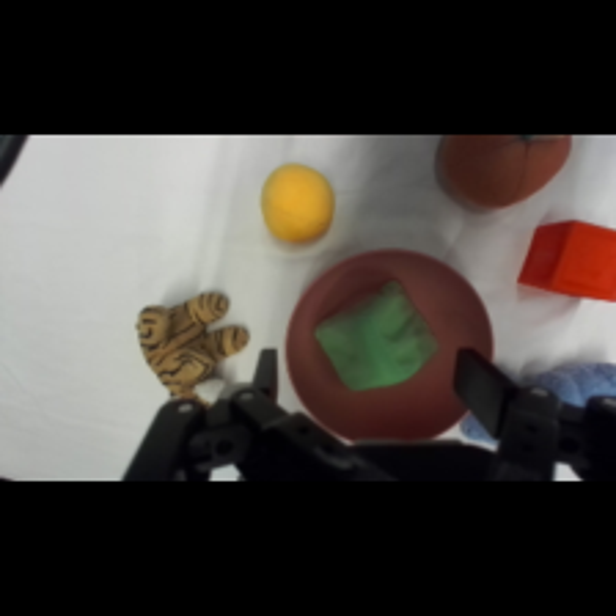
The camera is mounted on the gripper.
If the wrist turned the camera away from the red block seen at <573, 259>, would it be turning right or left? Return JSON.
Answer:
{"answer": "left"}
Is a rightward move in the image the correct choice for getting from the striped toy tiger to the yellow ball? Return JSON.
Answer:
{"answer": "yes"}
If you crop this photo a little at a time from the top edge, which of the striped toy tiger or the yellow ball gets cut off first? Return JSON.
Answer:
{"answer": "the yellow ball"}
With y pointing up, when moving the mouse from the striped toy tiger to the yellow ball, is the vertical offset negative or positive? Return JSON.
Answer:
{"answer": "positive"}
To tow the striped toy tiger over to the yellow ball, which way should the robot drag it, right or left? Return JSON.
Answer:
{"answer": "right"}
